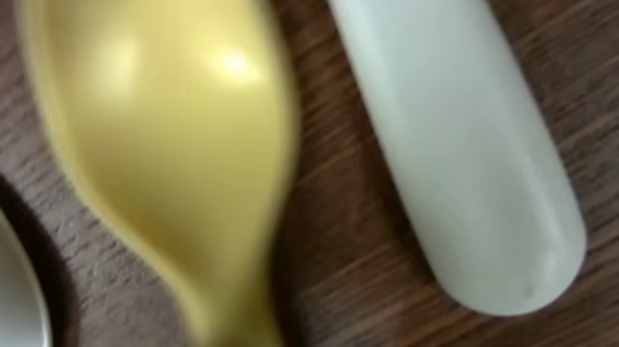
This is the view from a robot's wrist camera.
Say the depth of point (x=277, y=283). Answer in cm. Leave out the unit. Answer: 9.4
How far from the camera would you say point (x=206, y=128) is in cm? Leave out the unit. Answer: 8.3
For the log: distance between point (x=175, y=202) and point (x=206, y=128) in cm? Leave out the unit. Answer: 1.3
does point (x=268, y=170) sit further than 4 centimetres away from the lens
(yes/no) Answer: yes
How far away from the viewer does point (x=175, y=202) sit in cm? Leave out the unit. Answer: 8.6
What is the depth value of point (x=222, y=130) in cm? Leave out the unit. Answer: 8.3
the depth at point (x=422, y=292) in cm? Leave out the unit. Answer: 9.2
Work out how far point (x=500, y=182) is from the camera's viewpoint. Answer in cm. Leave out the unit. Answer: 8.4
